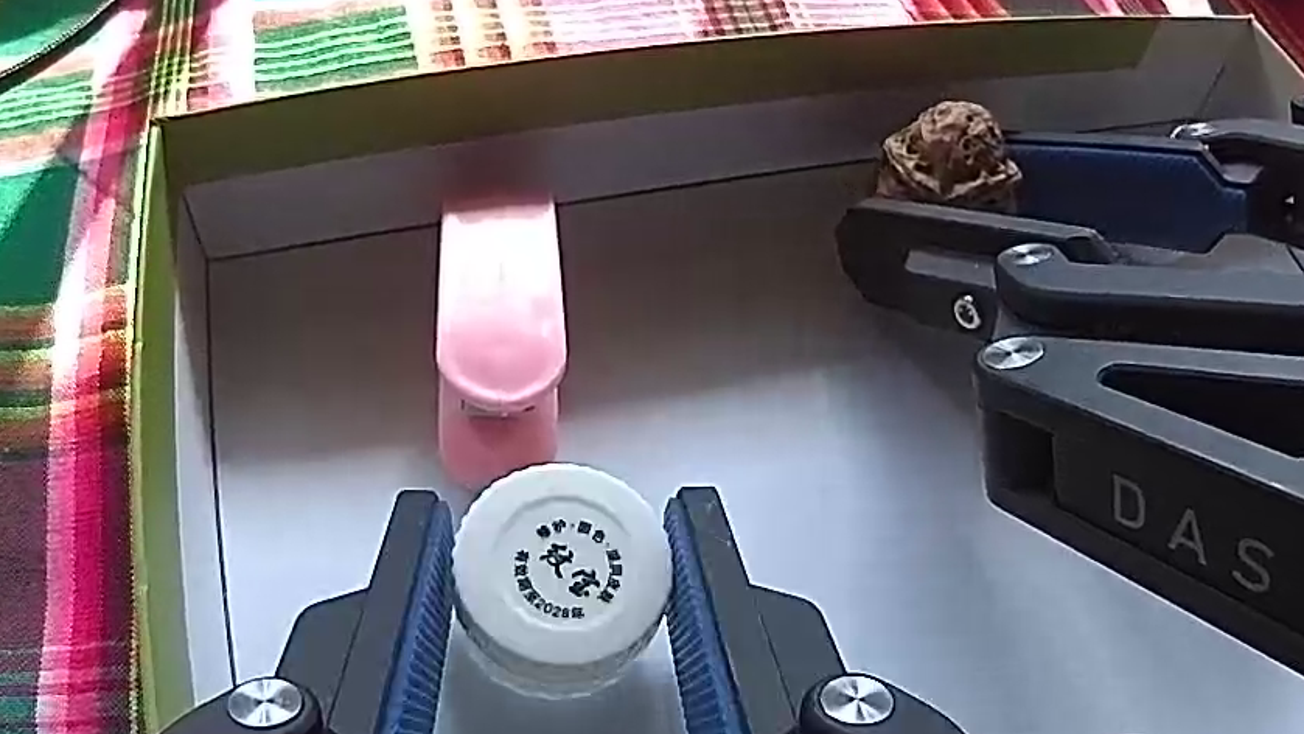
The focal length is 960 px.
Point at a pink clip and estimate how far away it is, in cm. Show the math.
Pixel: (496, 344)
Endpoints: (437, 345), (564, 342)
Size in the image = sqrt((564 - 437)**2 + (345 - 342)**2) = 127 px
True size ~ 1.7 cm
Depth = focal length * true size / size in the image = 960 * 1.7 / 127 = 12.9 cm
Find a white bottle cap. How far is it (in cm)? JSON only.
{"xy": [557, 568], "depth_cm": 11.0}
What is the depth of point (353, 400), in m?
0.149
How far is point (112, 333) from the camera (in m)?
0.155
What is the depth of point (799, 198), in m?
0.180
